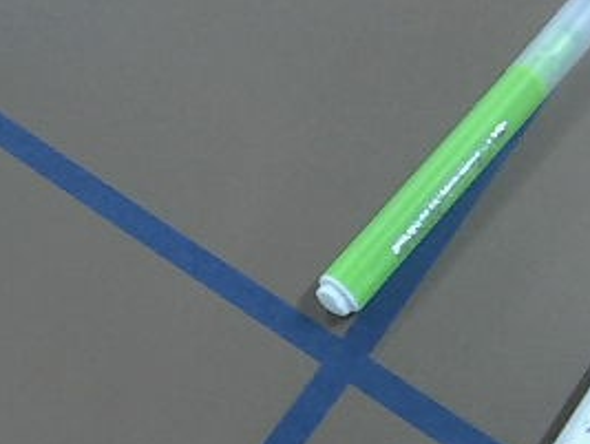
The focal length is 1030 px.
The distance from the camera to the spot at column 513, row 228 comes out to 32.7cm.
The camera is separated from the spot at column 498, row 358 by 30.9cm.
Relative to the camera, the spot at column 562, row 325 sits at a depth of 31.2cm.
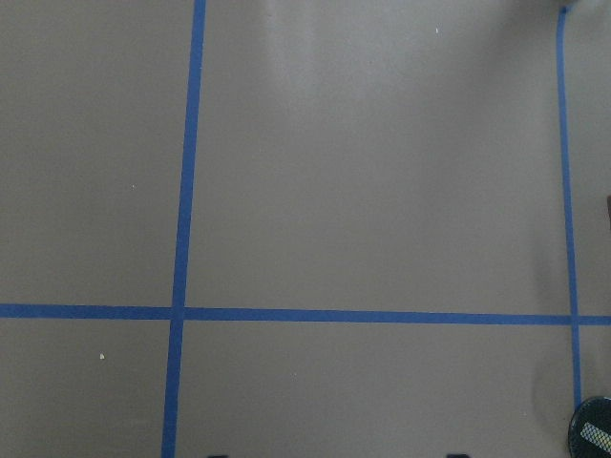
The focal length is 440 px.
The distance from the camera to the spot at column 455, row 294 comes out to 42.9cm.
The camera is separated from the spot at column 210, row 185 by 37.5cm.
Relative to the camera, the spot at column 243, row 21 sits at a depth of 40.1cm.
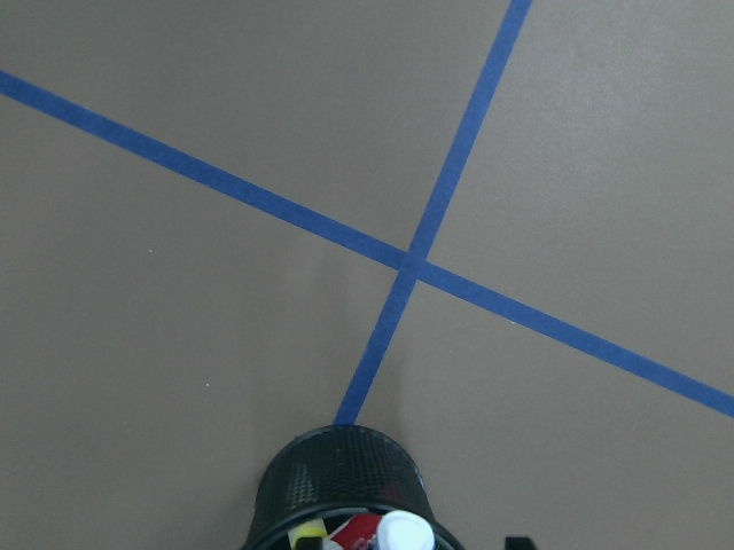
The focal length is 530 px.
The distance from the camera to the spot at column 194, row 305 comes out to 25.2cm.
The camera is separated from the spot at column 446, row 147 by 26.2cm.
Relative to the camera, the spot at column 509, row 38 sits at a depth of 26.5cm.
